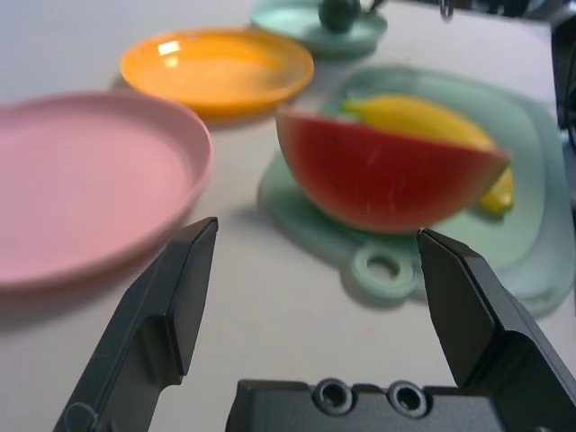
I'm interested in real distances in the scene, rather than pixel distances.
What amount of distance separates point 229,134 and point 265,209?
103 millimetres

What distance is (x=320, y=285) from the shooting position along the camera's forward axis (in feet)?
0.68

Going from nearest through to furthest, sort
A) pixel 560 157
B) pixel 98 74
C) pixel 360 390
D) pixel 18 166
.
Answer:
1. pixel 360 390
2. pixel 18 166
3. pixel 560 157
4. pixel 98 74

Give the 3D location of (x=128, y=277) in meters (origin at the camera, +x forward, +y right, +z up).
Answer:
(0.207, -0.093, -0.035)

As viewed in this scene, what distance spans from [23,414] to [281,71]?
387 mm

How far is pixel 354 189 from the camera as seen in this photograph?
0.21 meters

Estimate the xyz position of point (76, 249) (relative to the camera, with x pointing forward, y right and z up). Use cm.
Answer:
(21.4, -12.8, -1.9)

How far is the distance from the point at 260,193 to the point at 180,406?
15.0cm

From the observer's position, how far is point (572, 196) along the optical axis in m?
0.28

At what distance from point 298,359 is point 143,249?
117 millimetres

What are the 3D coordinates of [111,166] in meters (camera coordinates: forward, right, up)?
(0.268, -0.134, 0.039)

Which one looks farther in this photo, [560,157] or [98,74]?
[98,74]

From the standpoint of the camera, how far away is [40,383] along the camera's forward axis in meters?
0.16

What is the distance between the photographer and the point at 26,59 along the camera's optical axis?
1.314ft

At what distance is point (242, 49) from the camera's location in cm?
44.7

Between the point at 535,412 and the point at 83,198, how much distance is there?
0.26m

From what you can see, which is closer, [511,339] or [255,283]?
[511,339]

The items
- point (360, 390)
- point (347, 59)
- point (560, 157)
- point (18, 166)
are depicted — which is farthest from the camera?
point (347, 59)

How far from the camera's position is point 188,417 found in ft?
0.51

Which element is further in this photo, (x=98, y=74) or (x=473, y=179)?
(x=98, y=74)

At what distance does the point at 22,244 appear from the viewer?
21.3 centimetres

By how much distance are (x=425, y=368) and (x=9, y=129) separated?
1.105 feet

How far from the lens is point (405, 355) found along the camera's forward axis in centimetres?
18.0
